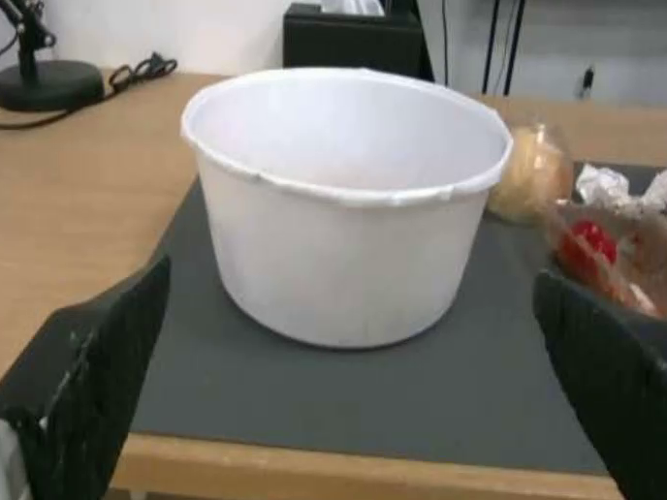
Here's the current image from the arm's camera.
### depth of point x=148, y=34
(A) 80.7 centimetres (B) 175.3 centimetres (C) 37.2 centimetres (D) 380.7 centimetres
A

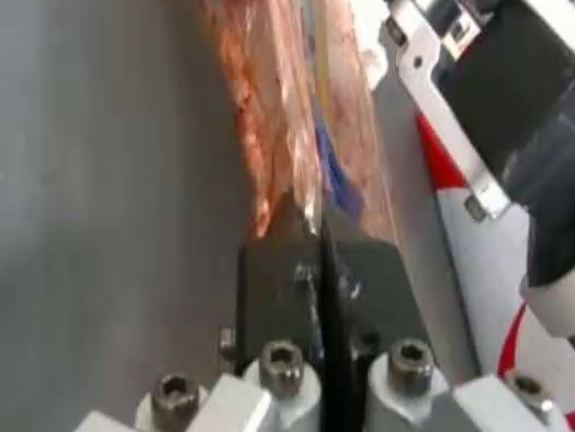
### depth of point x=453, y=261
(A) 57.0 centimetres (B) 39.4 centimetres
B

